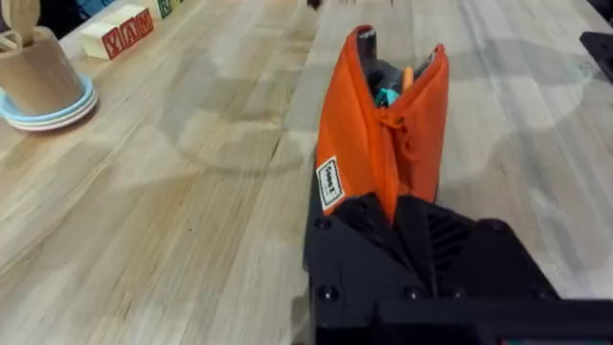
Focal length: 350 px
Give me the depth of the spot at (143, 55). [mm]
around 430 millimeters
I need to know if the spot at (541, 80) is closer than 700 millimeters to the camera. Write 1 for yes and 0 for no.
1
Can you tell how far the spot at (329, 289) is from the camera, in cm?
around 11.0 centimeters
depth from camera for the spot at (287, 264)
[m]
around 0.247 meters
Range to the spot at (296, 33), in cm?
around 48.7 centimeters
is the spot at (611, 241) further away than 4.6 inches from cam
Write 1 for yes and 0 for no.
1
